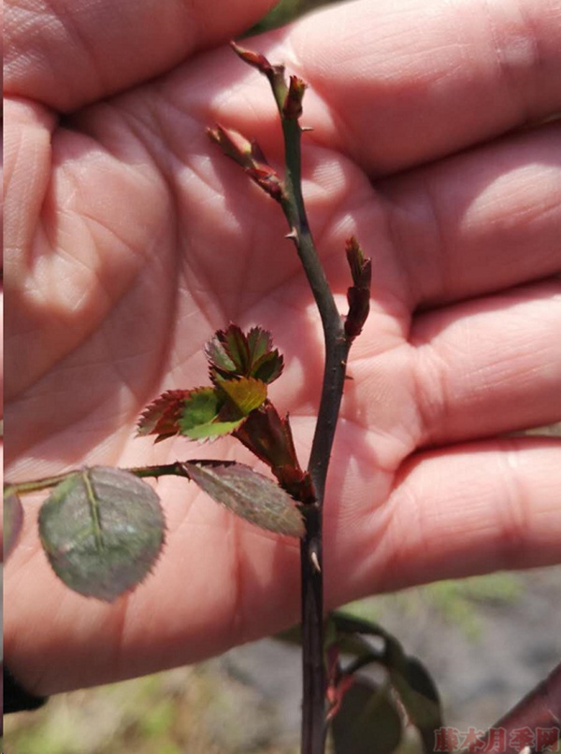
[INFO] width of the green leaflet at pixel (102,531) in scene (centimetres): 1.7
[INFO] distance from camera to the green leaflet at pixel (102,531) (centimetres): 16.0
